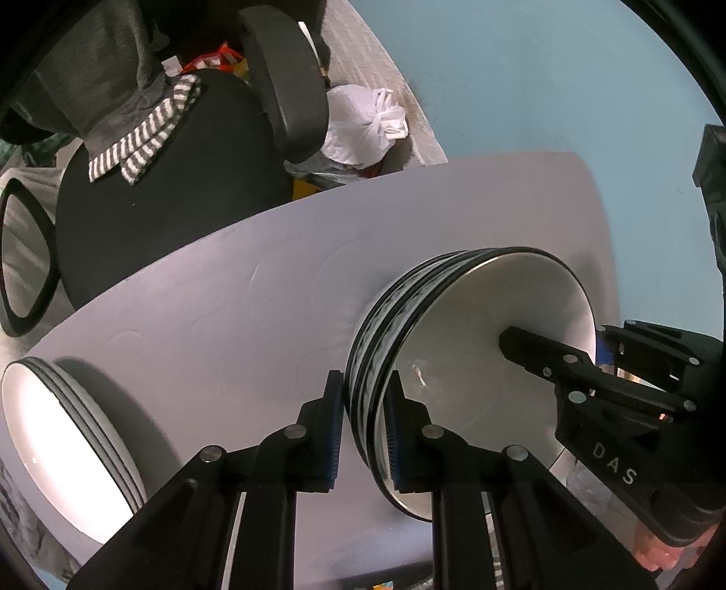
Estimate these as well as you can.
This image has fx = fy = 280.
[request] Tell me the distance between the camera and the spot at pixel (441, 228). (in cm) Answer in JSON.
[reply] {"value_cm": 17.4}
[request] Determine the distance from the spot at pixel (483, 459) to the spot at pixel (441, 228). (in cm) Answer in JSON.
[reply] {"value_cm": 14.6}
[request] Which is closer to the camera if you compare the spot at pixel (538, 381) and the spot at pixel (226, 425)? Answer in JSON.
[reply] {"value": "spot at pixel (538, 381)"}
